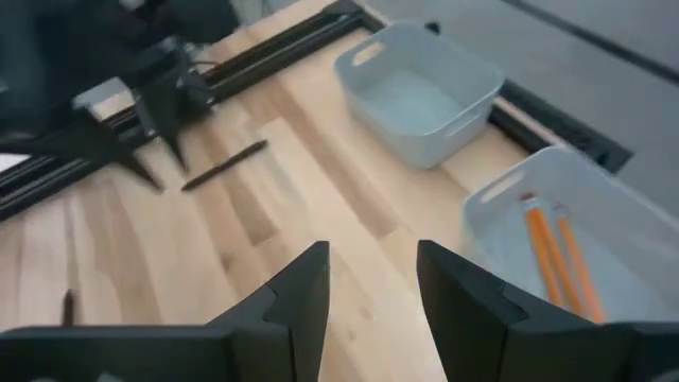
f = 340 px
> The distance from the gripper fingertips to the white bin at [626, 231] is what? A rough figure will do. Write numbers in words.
thirty-four centimetres
